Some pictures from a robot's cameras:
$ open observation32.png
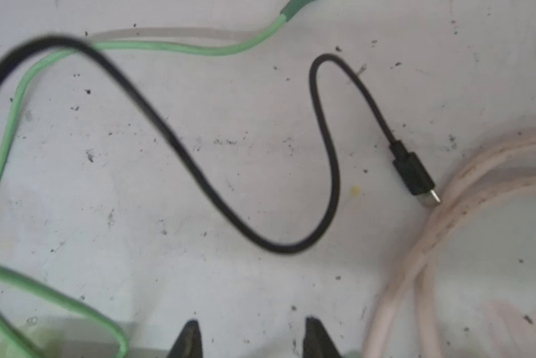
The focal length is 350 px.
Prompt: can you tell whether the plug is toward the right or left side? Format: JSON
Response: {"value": "right"}

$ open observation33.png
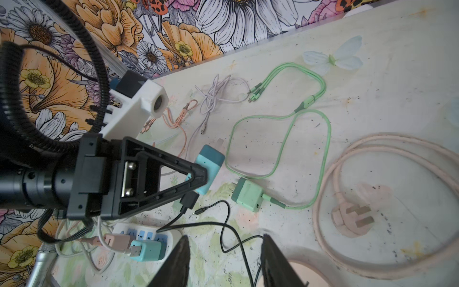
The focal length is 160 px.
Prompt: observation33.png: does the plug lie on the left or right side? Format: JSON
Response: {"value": "right"}

